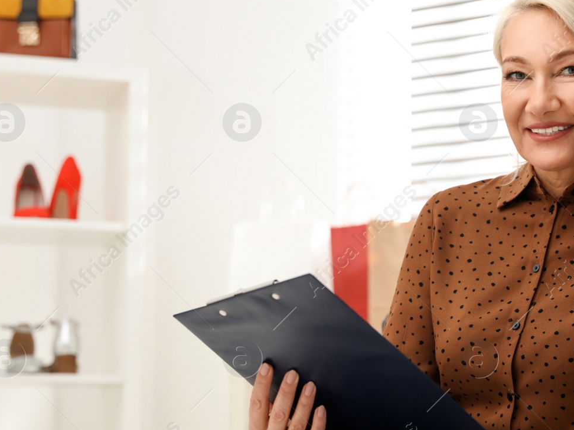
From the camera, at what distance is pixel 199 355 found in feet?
9.55

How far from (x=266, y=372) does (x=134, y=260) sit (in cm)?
149

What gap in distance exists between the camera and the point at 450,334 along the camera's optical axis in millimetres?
1288

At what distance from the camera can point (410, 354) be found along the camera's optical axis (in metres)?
1.35

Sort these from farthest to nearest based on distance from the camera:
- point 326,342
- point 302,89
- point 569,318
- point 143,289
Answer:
point 302,89 → point 143,289 → point 569,318 → point 326,342

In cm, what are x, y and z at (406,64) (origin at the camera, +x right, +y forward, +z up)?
(44, 286, 55)

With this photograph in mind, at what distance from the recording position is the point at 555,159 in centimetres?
128

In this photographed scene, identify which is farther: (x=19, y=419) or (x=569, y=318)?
(x=19, y=419)

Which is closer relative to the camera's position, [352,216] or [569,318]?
[569,318]

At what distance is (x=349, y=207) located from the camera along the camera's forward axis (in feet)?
9.35

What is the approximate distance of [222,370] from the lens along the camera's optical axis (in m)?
2.86

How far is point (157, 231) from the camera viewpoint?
119 inches

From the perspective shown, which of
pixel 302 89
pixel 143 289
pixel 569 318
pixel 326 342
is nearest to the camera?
pixel 326 342

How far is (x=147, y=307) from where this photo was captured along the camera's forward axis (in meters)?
2.53

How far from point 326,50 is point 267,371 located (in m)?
2.06

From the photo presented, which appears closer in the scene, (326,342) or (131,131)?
(326,342)

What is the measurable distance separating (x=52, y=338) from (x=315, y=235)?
1.13m

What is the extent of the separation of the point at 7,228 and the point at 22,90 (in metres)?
0.46

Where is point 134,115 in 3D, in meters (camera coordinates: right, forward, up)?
(-0.47, 2.54, 0.31)

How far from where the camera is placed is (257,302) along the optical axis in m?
0.93

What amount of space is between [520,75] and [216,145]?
1788mm

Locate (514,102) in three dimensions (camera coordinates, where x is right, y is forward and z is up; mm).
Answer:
(386, 1318, 191)

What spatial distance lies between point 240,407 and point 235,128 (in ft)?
3.60
